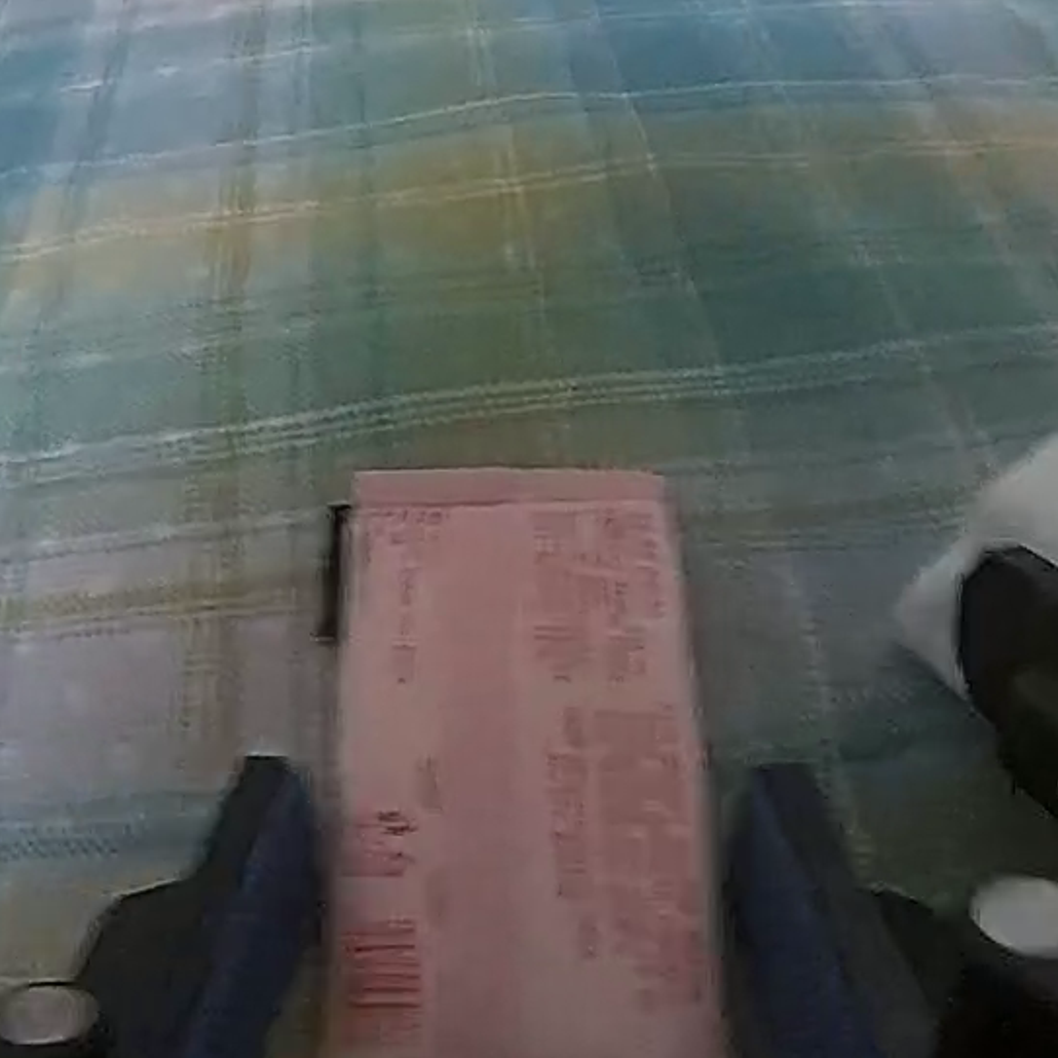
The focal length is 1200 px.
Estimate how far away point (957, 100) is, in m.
0.21
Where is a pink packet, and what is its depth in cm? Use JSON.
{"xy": [523, 1014], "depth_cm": 10.6}
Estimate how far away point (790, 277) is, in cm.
18.2
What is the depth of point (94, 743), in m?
0.14
